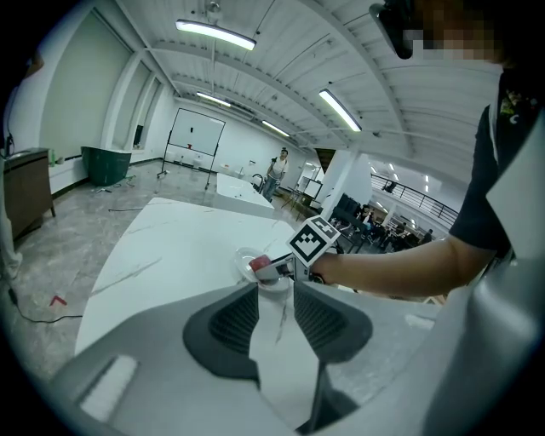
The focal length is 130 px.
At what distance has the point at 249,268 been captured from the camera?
1.096ft

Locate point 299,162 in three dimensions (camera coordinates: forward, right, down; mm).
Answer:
(5318, 1124, -2452)

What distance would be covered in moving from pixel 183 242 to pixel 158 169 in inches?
170.99

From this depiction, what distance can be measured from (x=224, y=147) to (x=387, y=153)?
5.484 m

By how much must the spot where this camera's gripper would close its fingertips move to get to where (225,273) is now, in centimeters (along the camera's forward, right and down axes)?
(18.3, -12.8, 8.5)

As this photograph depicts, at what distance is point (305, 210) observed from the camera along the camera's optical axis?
4.645 metres

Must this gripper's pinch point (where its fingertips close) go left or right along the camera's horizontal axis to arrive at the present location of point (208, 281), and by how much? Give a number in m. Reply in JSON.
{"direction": "left", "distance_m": 0.154}

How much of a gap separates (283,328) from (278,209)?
384.3cm

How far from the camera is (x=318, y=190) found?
327.5 centimetres

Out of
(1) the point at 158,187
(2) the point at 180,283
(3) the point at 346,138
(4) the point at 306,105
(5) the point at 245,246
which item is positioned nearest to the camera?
(2) the point at 180,283

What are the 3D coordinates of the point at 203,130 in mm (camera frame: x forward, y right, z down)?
(2553, -1702, -2135)

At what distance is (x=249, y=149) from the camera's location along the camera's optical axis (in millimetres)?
4987

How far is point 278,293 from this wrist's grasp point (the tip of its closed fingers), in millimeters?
242

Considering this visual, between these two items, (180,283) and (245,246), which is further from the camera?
(245,246)

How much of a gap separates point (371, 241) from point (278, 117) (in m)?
5.303

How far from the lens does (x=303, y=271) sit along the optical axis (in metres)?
0.233

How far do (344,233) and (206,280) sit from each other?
3449 mm

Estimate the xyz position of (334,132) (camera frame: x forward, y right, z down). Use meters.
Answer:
(3.039, 1.709, -2.422)

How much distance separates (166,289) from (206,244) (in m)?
0.177

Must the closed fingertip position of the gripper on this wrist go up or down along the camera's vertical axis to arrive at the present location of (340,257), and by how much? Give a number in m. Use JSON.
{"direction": "down", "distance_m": 0.023}

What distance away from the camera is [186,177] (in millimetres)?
3250

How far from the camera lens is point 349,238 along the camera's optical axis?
2899mm

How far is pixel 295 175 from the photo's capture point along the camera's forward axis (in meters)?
5.525

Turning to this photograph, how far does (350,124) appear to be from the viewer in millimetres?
2079

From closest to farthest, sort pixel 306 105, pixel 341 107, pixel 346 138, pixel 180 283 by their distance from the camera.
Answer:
pixel 180 283 < pixel 341 107 < pixel 306 105 < pixel 346 138

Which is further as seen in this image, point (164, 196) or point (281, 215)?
point (281, 215)

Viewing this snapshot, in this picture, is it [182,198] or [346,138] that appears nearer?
[182,198]
